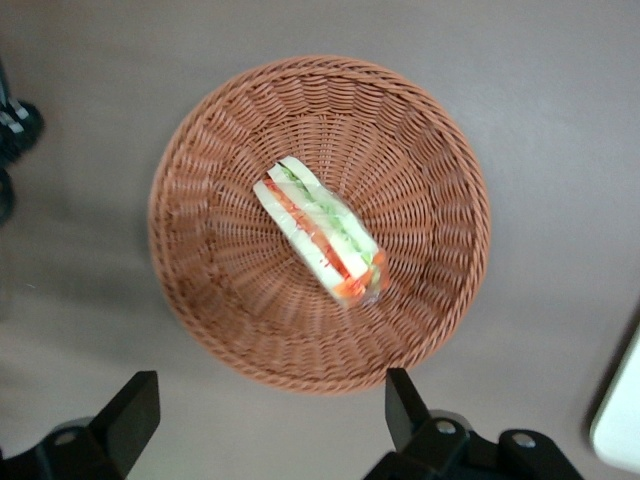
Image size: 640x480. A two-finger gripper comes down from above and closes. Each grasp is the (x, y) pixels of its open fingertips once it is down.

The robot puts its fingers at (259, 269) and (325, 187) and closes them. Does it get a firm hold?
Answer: No

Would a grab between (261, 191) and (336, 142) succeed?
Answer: No

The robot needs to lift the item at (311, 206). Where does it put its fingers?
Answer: [[292, 263], [392, 246]]

